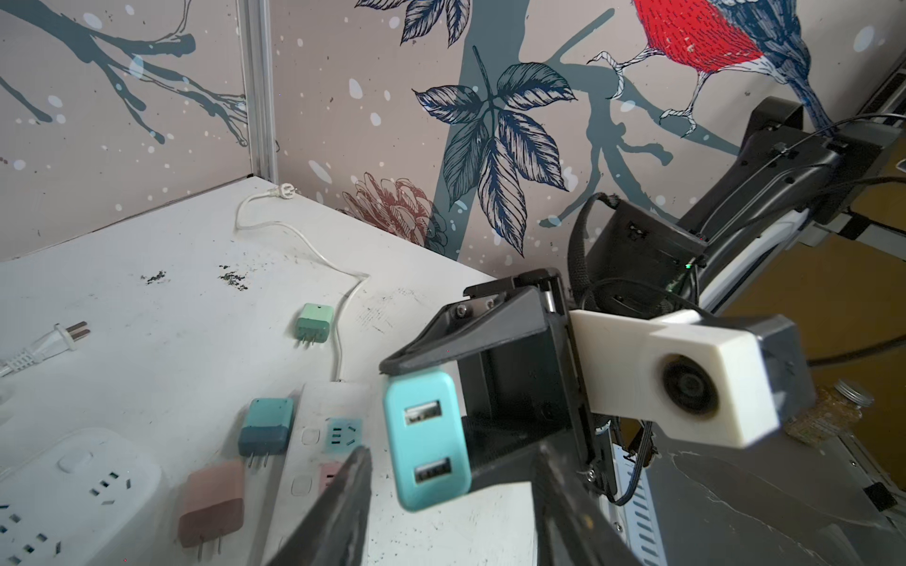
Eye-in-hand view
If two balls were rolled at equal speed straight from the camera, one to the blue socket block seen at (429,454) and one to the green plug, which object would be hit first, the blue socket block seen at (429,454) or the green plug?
the blue socket block
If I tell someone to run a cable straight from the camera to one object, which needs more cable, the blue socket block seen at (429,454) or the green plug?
the green plug
